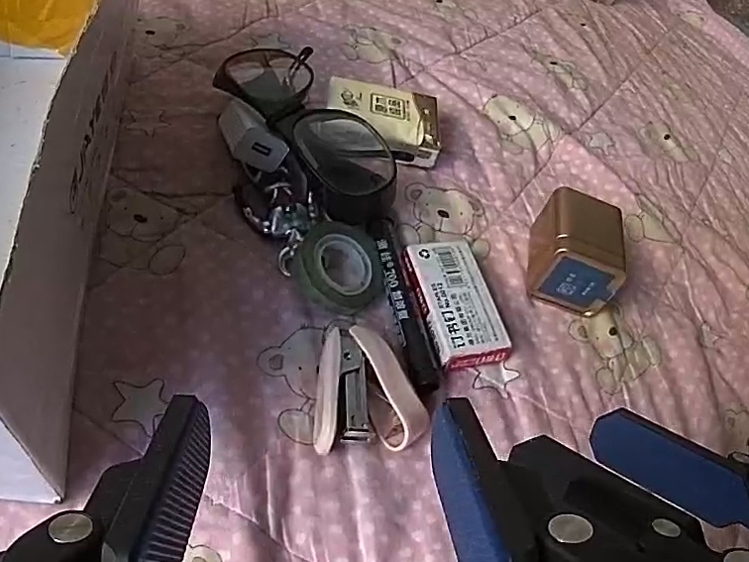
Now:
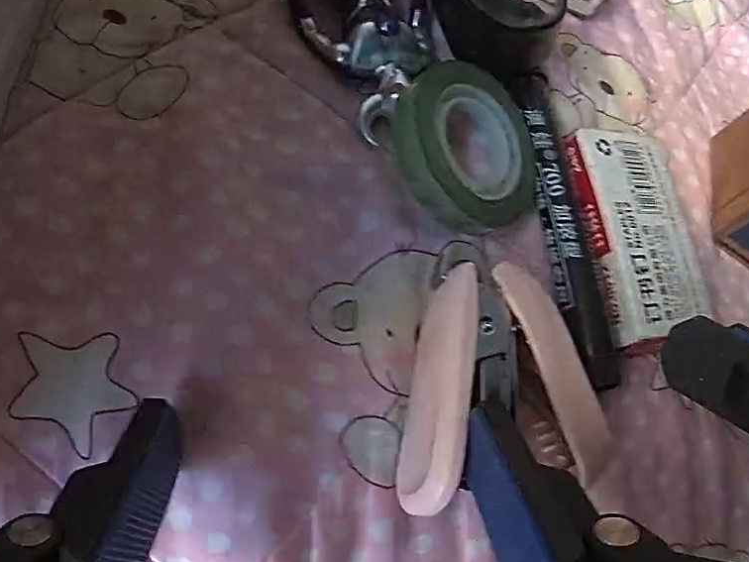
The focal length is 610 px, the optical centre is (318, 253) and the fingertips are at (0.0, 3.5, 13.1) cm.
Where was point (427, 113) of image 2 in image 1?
[310, 255]
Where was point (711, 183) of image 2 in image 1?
[528, 258]
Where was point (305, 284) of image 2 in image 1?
[255, 348]
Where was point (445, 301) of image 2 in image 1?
[326, 351]
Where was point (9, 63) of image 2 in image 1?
[91, 251]
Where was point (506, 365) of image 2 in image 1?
[358, 377]
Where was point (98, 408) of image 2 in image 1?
[156, 413]
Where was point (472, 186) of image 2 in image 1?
[341, 289]
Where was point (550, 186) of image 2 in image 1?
[390, 282]
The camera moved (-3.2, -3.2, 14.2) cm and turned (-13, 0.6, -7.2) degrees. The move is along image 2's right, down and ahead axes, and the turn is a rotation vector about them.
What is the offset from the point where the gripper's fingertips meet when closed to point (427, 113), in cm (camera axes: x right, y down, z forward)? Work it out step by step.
In image 1: (310, 255)
Lens distortion: small
With the camera's turn undone = (310, 255) rotated by (13, -0.6, 7.2) degrees = (312, 113)
Disparity in x = 312 - 427 = -115 px
Pixels from centre = 312 - 318 = -6 px
Depth = (focal length * move right - pixels from centre * move ahead) / disparity = (610 * (-3.2) - (-6) * 14.2) / (-115) = (-1952 - (-85.2)) / (-115) = -1866.8 / (-115) = 16.2 cm
Right of the camera = (x - centre x) * depth / focal length = (427 - 318) * 16.2 / 610 = 2.9 cm
Down from the camera = (y - centre y) * depth / focal length = (113 - 253) * 16.2 / 610 = -3.7 cm
From the fingertips = (right, down, depth) - fingertips = (2.9, -3.7, 16.2) - (0.0, 3.5, 13.1) = (2.9, -7.2, 3.1) cm
Between the fingers? no
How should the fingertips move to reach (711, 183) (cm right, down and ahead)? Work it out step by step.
In image 1: (528, 258)
Lens distortion: too large to triangulate
Estimated depth: about 20.8 cm
Right of the camera: about 15.9 cm
Down from the camera: about -2.8 cm
From the fingertips = (right, down, depth) - fingertips = (15.9, -2.8, 20.8) - (0.0, 3.5, 13.1) = (15.9, -6.3, 7.7) cm
Between the fingers? no
